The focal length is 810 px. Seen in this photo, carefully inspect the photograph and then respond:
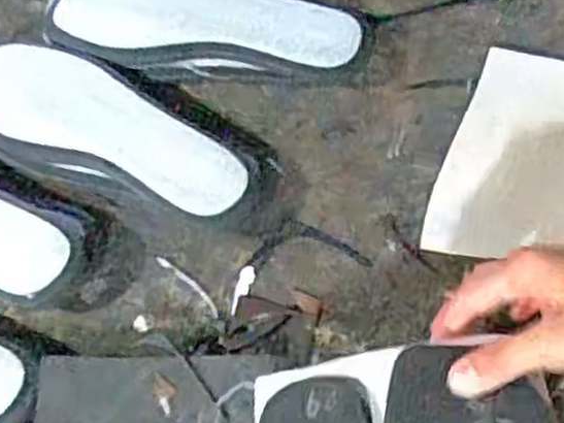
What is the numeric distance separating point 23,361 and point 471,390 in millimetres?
283

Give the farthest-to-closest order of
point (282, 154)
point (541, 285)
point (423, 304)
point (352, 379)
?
point (282, 154) → point (423, 304) → point (352, 379) → point (541, 285)

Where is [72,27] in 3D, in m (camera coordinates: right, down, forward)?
(-0.160, -0.142, 0.636)

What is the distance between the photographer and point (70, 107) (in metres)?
0.60

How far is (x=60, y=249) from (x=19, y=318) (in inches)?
2.06

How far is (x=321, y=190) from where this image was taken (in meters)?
0.59

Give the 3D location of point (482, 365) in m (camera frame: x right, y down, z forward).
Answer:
(0.104, 0.080, 0.415)

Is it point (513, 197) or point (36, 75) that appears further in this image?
point (36, 75)

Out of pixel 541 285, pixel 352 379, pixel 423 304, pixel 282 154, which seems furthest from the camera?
pixel 282 154

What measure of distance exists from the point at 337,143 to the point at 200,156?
0.10 metres

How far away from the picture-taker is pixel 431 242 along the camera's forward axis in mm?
548

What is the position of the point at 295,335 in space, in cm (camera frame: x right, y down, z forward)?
(0.9, 8.3, 54.1)

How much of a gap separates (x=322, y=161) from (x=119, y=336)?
189 millimetres

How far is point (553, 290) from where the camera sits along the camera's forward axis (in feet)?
1.33

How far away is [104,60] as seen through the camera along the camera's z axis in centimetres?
63.1

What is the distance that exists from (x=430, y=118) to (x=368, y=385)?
0.760 ft

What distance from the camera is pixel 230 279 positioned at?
1.867ft

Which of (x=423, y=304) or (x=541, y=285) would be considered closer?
(x=541, y=285)

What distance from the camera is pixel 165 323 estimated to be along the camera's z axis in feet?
1.84

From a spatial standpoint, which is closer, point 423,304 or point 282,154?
point 423,304

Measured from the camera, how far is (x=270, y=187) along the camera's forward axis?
1.930 ft

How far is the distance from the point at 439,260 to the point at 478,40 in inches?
7.48

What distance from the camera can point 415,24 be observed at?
629 millimetres
